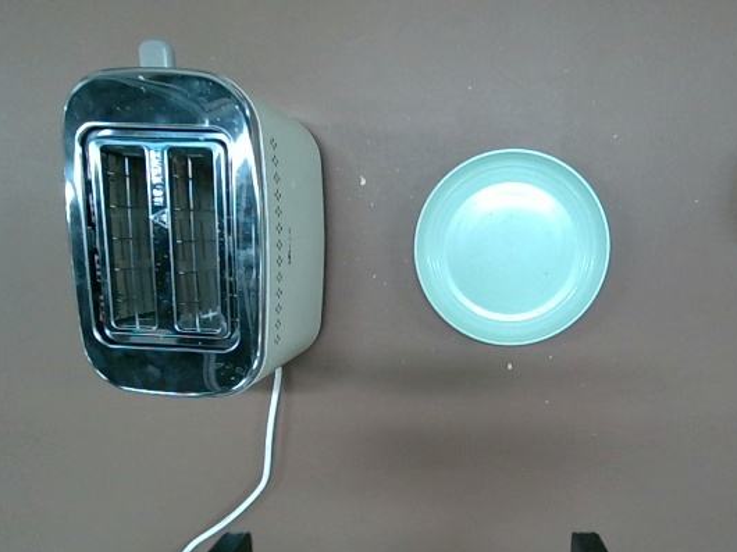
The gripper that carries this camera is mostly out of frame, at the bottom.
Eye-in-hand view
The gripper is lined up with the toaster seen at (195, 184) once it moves 19.3 centimeters left and 16.3 centimeters up.
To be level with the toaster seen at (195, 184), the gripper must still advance 27.9 centimeters.
